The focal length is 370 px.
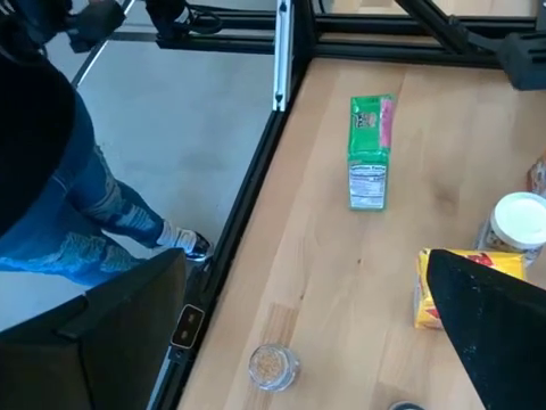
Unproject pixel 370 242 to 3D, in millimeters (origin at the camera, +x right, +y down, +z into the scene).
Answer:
(112, 42, 423)

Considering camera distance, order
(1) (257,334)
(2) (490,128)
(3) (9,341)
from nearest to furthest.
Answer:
1. (3) (9,341)
2. (1) (257,334)
3. (2) (490,128)

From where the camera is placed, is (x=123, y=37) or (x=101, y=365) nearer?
(x=101, y=365)

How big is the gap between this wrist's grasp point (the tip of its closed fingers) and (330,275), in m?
0.319

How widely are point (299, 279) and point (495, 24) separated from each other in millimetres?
423

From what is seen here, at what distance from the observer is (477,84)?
47.4 cm

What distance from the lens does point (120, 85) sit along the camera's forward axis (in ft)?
6.613

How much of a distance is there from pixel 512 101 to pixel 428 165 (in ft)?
0.446

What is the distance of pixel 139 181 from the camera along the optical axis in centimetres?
168.0

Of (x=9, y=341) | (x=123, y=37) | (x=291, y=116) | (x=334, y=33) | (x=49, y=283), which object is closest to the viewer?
(x=9, y=341)

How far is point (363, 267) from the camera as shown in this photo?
0.412 meters

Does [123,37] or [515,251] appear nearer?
[515,251]

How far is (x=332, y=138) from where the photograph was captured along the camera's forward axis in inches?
19.56

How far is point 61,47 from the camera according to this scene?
7.699 ft

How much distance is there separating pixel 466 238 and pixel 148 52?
2.109m

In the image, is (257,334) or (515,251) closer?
(515,251)

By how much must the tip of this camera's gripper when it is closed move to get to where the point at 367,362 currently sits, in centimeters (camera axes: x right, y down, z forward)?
(8.4, 14.0, 26.0)

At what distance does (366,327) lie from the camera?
384 mm

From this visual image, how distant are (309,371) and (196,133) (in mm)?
1478

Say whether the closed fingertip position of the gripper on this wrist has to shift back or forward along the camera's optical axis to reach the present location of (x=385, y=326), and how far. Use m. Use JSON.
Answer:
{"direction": "forward", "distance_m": 0.271}

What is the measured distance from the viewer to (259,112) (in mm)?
1666

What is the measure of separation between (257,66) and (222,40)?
1248mm

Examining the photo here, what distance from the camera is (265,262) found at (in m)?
0.445

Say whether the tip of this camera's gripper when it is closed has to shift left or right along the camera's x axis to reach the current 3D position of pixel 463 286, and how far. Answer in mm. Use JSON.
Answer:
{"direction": "right", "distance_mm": 35}

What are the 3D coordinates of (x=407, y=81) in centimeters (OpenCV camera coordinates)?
(18.6, -17.0, 50.5)

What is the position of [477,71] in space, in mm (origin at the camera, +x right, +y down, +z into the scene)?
(271, -177, 483)

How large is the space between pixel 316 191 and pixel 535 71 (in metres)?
0.261
